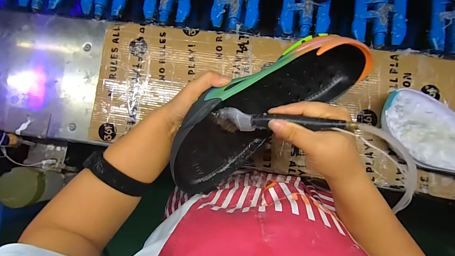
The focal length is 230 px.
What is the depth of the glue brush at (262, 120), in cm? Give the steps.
Opposite edges: (215, 122), (356, 123)
True size across the view ≈ 15.9 cm
Size in pixels = √((356 − 215)² + (123 − 122)²) = 141 px
Depth = focal length × true size ÷ size in pixels = 230 × 15.9 ÷ 141 = 25.9 cm
